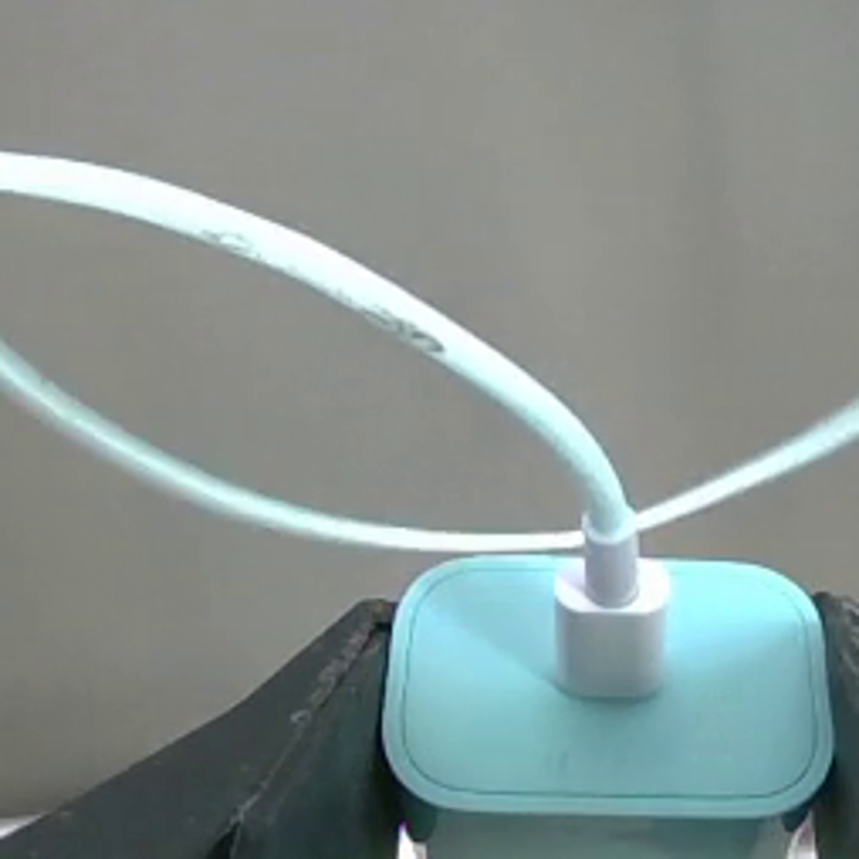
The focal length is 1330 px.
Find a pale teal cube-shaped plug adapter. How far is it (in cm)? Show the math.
Pixel: (586, 823)
Edges: (386, 747), (829, 759)
Apparent span = √((829 - 386)² + (759 - 747)²) = 443 px
Real span ≈ 4.1 cm
Distance from the camera = focal length · real span / apparent span = 1330 · 4.1 / 443 = 12.3 cm
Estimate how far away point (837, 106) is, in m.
0.382
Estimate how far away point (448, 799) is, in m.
0.119
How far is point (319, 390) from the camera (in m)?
0.347
